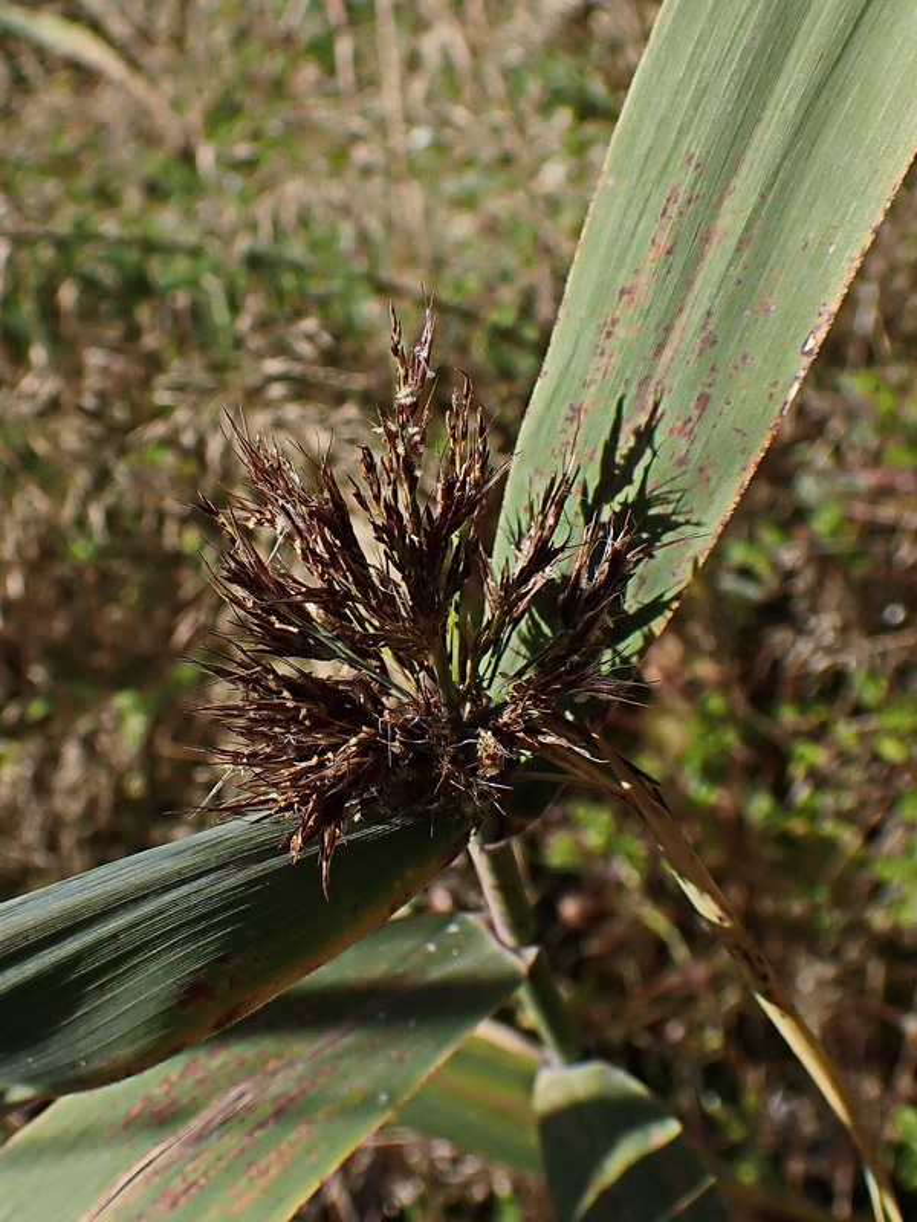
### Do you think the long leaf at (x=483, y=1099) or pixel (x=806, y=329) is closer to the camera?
Pixel (x=806, y=329)

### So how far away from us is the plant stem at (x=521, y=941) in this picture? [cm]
~23.7 centimeters

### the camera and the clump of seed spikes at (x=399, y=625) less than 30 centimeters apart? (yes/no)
Yes

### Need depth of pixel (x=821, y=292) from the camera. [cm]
~20.3 centimeters

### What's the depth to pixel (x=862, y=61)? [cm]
~20.0 centimeters

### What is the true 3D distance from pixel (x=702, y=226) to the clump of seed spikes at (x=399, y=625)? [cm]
~6.2 centimeters

